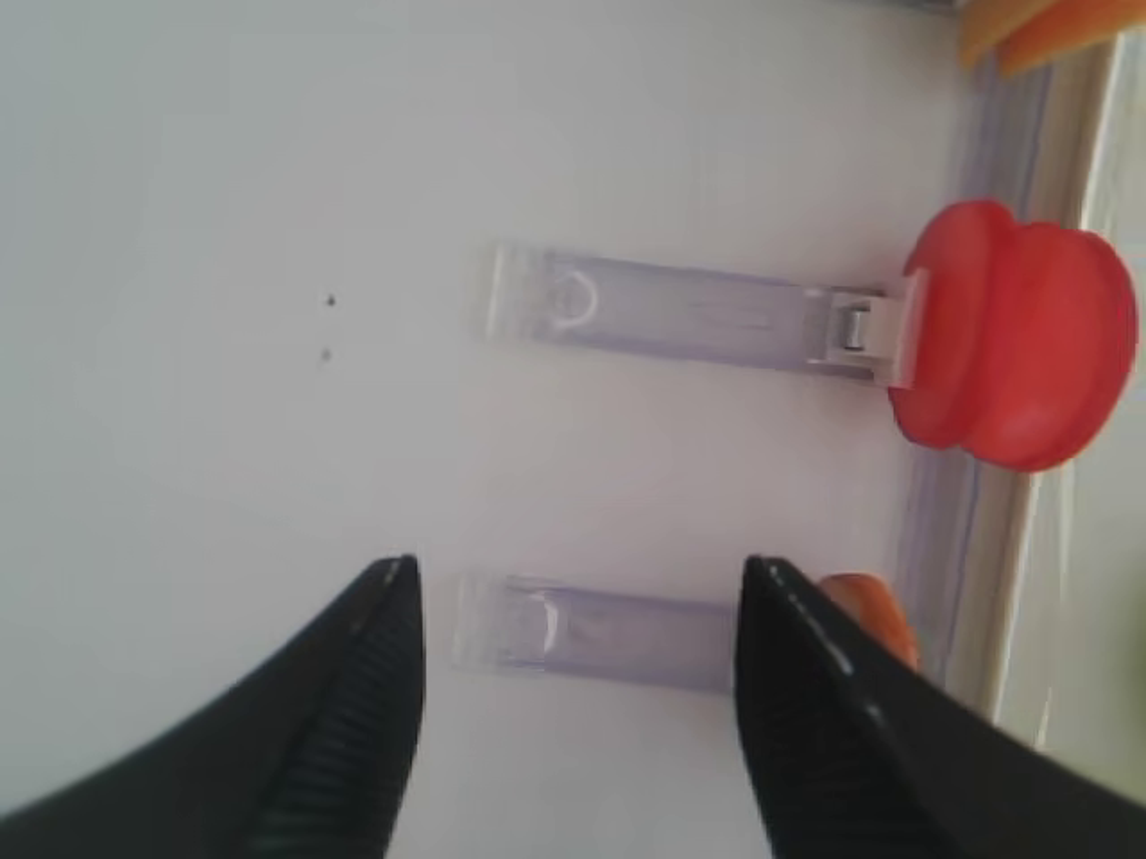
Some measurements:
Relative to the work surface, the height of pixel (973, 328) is 0.079m.
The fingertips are 0.215m off the work surface.
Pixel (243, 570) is 0.000m above the work surface.
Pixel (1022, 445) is 0.065m above the work surface.
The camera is 0.333m above the work surface.
